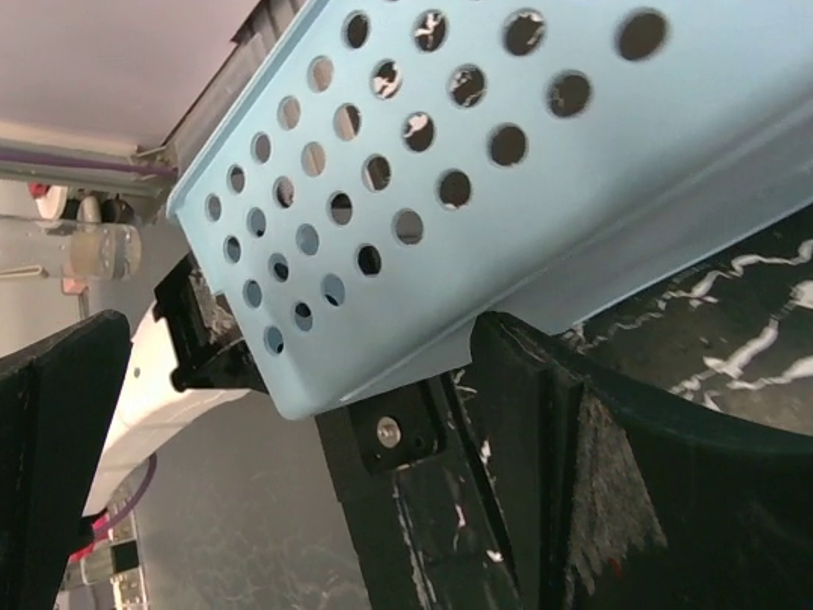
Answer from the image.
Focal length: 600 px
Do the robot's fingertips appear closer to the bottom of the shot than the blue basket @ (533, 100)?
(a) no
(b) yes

b

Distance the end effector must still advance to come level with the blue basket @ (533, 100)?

0.010 metres.

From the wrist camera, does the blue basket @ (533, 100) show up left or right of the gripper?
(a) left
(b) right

b

